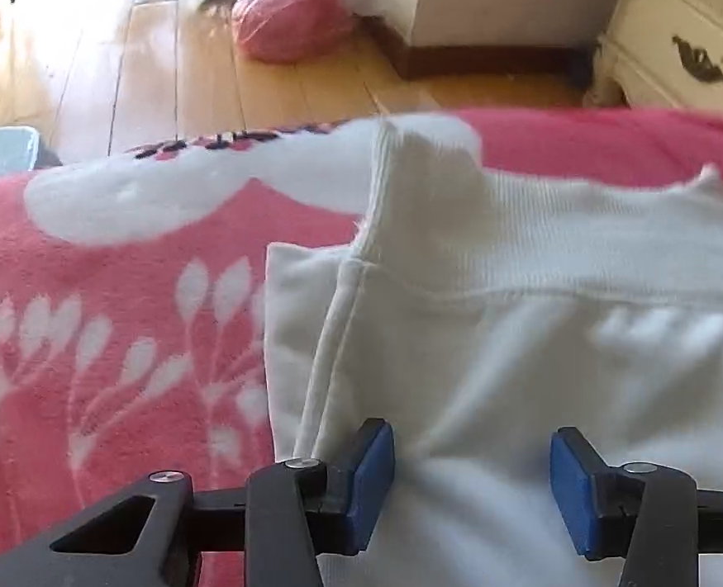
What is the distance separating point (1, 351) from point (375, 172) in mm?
139

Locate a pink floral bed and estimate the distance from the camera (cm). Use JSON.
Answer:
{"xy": [16, 330], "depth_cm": 18.4}

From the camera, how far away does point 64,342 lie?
184 mm

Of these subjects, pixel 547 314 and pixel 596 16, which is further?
pixel 596 16

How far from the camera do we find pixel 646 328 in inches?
7.09

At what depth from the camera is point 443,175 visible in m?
0.22

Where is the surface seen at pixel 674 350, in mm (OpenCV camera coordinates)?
(96, 18, 174)

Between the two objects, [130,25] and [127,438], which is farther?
[130,25]

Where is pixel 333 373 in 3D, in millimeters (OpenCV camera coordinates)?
(-8, 21, 161)

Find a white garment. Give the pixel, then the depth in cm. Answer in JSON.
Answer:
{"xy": [635, 347], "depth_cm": 17.6}

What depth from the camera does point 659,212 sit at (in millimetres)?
222

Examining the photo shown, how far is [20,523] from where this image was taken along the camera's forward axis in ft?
0.47

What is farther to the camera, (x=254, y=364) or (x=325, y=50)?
(x=325, y=50)

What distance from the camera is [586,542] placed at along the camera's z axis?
9.6 cm

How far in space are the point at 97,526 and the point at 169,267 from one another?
0.434ft

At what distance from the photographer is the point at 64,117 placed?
116.4cm

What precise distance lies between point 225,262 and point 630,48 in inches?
44.27

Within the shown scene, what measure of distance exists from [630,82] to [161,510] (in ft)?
4.00

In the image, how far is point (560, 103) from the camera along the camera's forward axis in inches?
49.83
